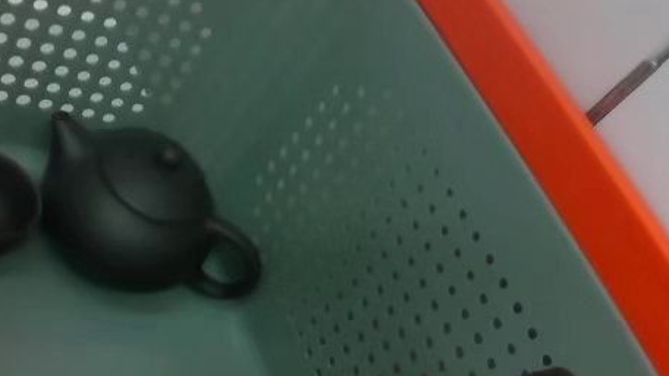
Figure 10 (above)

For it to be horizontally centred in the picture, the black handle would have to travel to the right.
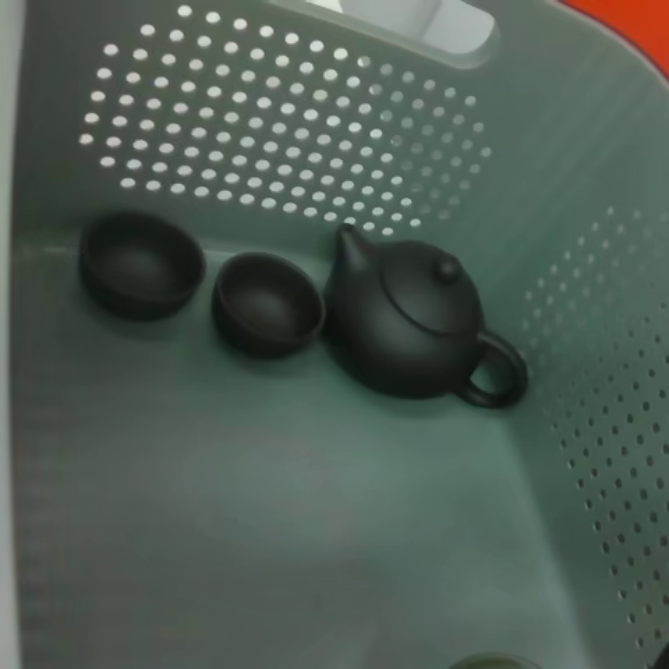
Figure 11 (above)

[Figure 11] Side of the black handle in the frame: right.
